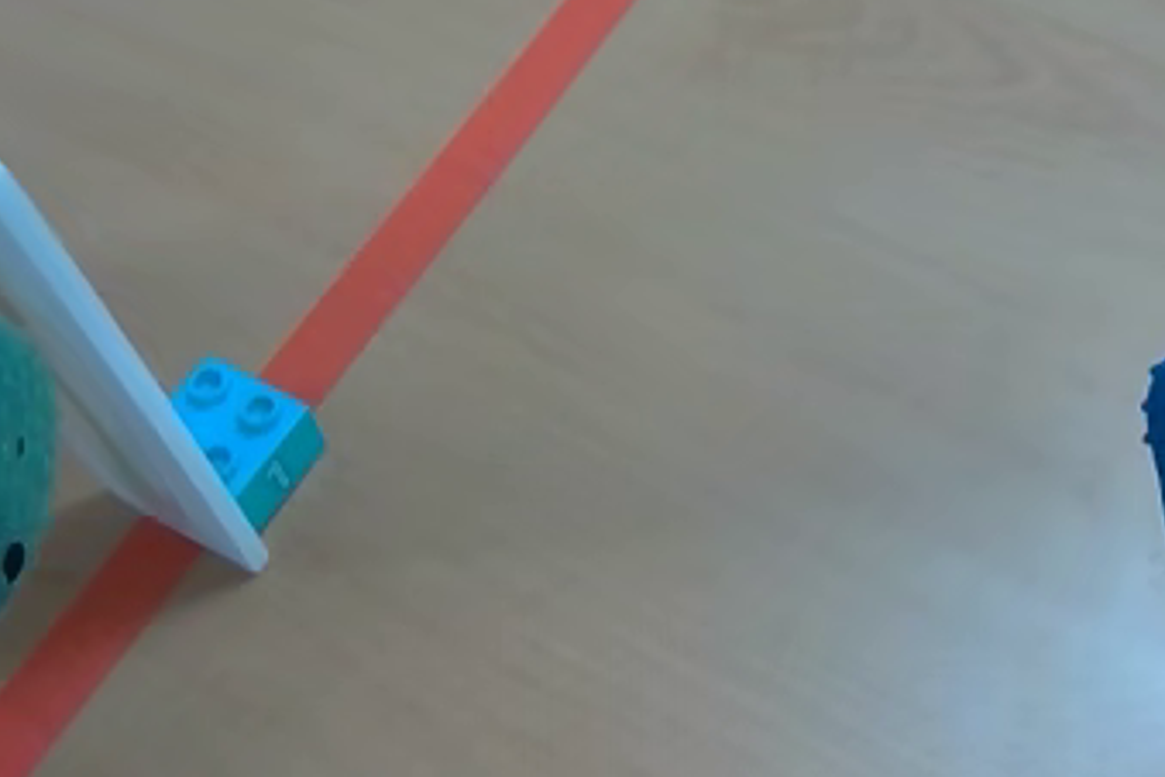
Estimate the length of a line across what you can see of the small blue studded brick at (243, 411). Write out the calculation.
True span: about 3.8 cm
Edges: (210, 361), (294, 487)
Span in the image = sqrt((294 - 210)^2 + (487 - 361)^2) = 151 px
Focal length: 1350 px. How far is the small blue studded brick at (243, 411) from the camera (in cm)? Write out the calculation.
Distance = focal length * true span / span in the image = 1350 * 3.8 / 151 = 34.0 cm
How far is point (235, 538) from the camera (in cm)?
31.2
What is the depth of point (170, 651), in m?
0.321
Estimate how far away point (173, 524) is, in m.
0.331
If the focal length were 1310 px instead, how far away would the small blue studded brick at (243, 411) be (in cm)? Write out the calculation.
Distance = focal length * true span / span in the image = 1310 * 3.8 / 151 = 33.0 cm
